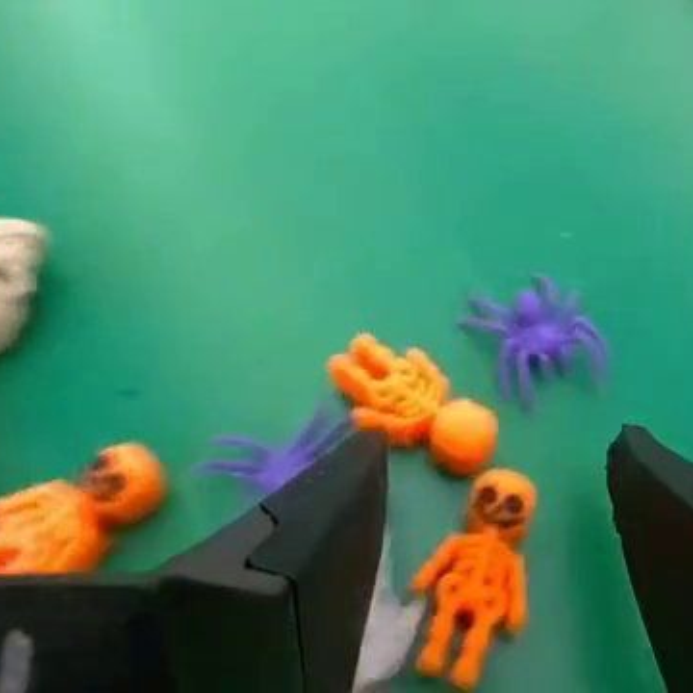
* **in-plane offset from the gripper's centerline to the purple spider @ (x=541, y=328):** Right 1 centimeter, up 1 centimeter
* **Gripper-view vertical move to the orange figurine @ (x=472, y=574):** Down
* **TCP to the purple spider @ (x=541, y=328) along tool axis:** 4 centimeters
